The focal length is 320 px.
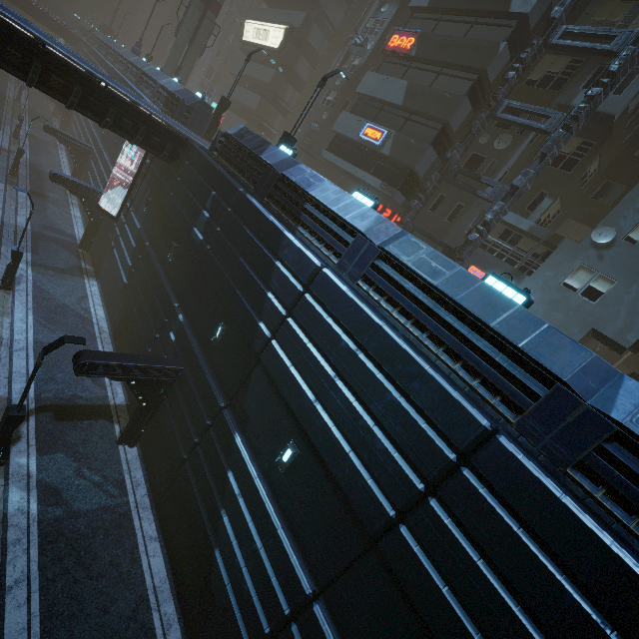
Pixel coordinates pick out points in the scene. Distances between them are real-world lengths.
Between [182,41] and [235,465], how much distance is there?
3780cm

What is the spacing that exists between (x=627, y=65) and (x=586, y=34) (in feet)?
10.2

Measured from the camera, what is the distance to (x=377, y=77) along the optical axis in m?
22.4

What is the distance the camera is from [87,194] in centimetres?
2253

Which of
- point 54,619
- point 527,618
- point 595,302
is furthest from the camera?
point 595,302

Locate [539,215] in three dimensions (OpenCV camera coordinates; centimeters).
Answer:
(1283, -608, 1862)

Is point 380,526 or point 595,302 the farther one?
point 595,302

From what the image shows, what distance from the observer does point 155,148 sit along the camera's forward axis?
1661cm

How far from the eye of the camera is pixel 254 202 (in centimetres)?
1223

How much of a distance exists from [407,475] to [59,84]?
19.3 meters

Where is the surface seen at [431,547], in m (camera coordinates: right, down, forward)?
(2.19, 4.45, 6.23)

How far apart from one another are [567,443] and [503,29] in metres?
22.7

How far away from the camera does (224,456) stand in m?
10.6

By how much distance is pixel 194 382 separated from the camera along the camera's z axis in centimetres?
1263

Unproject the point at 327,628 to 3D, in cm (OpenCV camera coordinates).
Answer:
(19, 708, 732)

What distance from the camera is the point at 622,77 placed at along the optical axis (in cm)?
1506

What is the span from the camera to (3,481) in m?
10.7

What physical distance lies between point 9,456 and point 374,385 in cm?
1339

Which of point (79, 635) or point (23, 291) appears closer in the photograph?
point (79, 635)

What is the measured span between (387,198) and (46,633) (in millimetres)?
24164

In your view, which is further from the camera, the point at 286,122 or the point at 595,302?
the point at 286,122

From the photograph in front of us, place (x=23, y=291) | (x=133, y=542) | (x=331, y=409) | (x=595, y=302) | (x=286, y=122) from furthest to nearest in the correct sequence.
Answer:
1. (x=286, y=122)
2. (x=23, y=291)
3. (x=595, y=302)
4. (x=133, y=542)
5. (x=331, y=409)

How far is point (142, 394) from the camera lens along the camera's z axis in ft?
42.6
